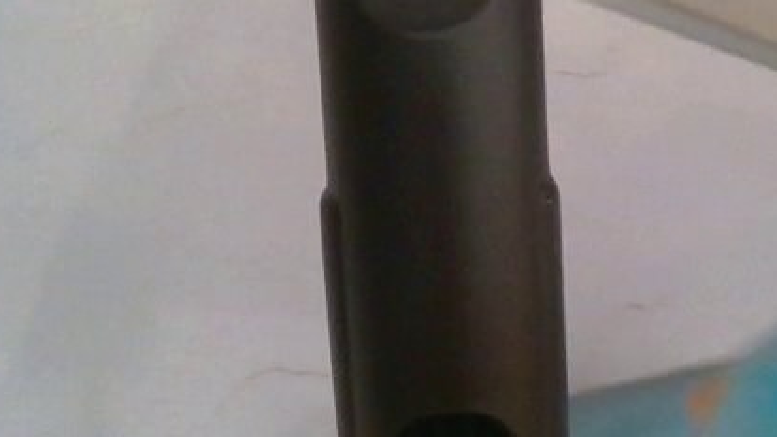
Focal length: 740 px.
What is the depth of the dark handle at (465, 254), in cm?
6.3
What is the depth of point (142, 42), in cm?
38.9
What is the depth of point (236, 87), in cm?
40.7
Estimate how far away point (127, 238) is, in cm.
36.2
